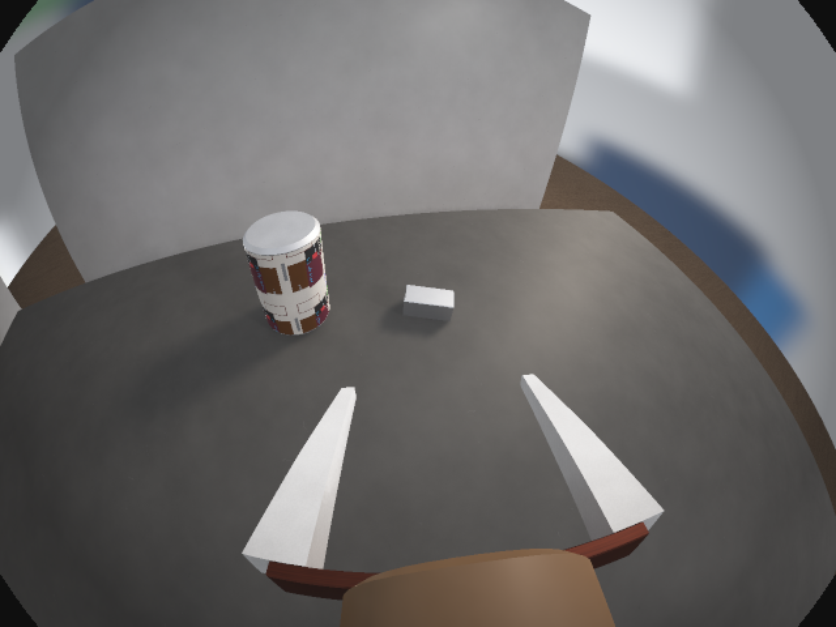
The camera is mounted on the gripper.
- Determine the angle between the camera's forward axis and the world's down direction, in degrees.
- 44°
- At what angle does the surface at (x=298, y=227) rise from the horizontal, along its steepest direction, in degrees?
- 0°
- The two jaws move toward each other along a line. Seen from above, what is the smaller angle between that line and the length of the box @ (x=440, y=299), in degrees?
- 7°
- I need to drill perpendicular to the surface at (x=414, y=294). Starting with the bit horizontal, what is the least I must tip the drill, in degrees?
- 89°
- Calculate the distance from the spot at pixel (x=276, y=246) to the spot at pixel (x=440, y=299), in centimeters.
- 18 cm
